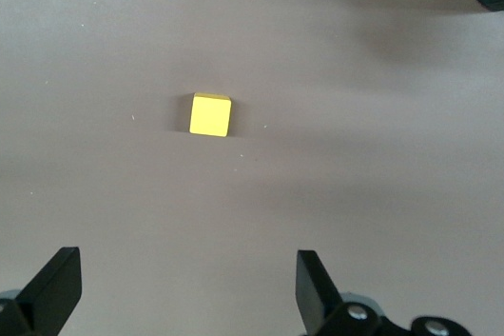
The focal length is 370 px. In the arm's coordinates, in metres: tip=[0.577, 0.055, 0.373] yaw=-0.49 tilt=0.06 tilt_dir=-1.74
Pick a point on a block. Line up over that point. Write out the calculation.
Block: at (210, 115)
Going straight down, the gripper lands at: (200, 127)
Error right in the picture ≈ 0.012 m
Error up in the picture ≈ 0.016 m
Picture right, in the arm's axes = (cos(yaw), sin(yaw)) = (cos(-0.49), sin(-0.49)) = (0.882, -0.471)
Picture up, in the arm's axes = (-sin(yaw), cos(yaw)) = (0.471, 0.882)
Move = error right × picture right + error up × picture up = 0.012 × (0.882, -0.471) + 0.016 × (0.471, 0.882) = (0.018, 0.008) m
Goal = tip + move = (0.577, 0.055) + (0.018, 0.008) = (0.595, 0.063) m
Length of the move = √(0.018² + 0.008²) = 0.01970 m
Lined up before moving (within 0.02 m)? 0.01970 < 0.02, so yes
